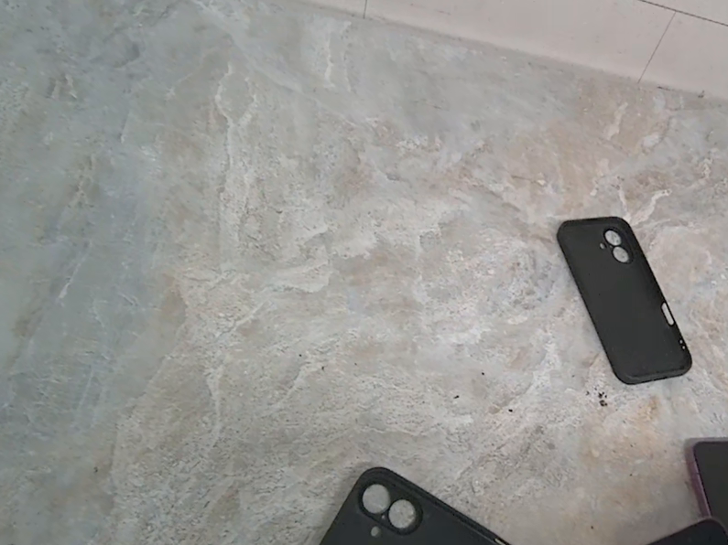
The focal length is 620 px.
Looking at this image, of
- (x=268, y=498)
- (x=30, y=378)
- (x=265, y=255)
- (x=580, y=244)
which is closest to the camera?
(x=268, y=498)

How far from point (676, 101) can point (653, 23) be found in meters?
0.086

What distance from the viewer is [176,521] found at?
0.348 metres

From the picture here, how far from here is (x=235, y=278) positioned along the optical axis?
1.443 ft

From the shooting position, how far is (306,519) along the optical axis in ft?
1.164

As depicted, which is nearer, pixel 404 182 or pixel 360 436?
pixel 360 436

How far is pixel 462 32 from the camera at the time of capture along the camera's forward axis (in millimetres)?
678

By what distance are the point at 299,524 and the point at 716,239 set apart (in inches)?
18.02

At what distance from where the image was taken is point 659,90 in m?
0.674

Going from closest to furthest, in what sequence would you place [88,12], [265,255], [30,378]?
1. [30,378]
2. [265,255]
3. [88,12]

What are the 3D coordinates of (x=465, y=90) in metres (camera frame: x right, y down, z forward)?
(0.101, -0.164, 0.602)

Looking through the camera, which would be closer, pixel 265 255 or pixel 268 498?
pixel 268 498

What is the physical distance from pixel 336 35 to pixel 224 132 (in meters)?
0.162

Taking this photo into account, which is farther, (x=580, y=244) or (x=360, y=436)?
(x=580, y=244)

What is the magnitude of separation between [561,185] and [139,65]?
35.3 cm

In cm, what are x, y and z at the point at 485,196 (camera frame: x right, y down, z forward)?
(10.6, -6.1, 52.5)

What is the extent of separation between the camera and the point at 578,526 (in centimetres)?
36.8

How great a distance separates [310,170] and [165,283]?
5.50 inches

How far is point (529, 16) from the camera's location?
2.166 feet

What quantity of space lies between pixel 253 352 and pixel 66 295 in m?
0.108

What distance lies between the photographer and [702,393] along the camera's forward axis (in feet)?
1.447

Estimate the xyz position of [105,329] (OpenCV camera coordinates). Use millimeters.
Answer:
(-144, 33, 407)

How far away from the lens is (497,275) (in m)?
0.477
